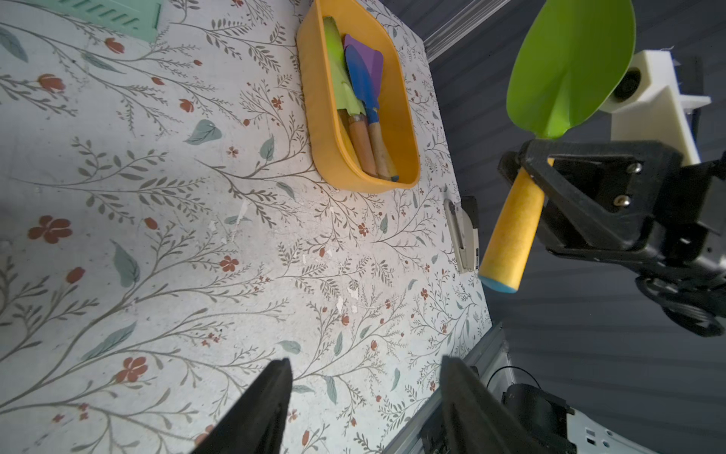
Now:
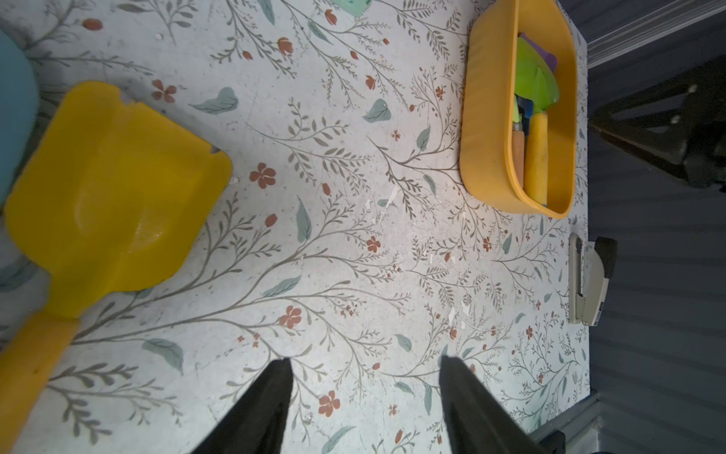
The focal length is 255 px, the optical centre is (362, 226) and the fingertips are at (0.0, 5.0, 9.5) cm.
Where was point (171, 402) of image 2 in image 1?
out of view
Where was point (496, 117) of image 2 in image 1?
[325, 114]
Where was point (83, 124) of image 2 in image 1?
out of view
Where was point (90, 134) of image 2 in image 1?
out of view
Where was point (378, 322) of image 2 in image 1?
[254, 337]
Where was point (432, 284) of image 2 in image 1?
[311, 282]
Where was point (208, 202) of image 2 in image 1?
out of view
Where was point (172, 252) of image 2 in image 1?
out of view
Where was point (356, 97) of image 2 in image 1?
[170, 123]
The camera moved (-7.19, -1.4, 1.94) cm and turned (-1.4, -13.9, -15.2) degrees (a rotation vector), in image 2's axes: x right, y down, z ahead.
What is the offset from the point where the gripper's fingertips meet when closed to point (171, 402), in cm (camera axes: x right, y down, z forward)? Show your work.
Match in image 1: out of view, so can't triangulate
Depth by eye ~ 14.1 cm
Right of the camera ~ -10.6 cm
Down from the camera ~ 9.1 cm
From the fingertips = (right, down, depth) - fingertips = (-10.6, 9.1, 14.1) - (0.0, 5.0, 9.5) = (-10.6, 4.1, 4.6) cm
Between the fingers? no
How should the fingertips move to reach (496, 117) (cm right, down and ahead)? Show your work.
Match in image 1: (325, 114)
Lens distortion: small
With the camera's turn undone = (325, 114) rotated by (1.4, 13.9, 15.2) degrees = (419, 108)
Shift in x = 419 - 496 = -77 px
Pixels from centre = 419 - 362 = 57 px
Depth = (focal length * move right - pixels from centre * move ahead) / shift = (255 * (-7.19) - 57 * 1.94) / (-77) = (-1833.45 - 110.58) / (-77) = -1944.03 / (-77) = 25.2 cm
Right of the camera ~ 13.3 cm
Down from the camera ~ -10.2 cm
From the fingertips = (right, down, depth) - fingertips = (13.3, -10.2, 25.2) - (0.0, 5.0, 9.5) = (13.3, -15.2, 15.7) cm
Between the fingers? no
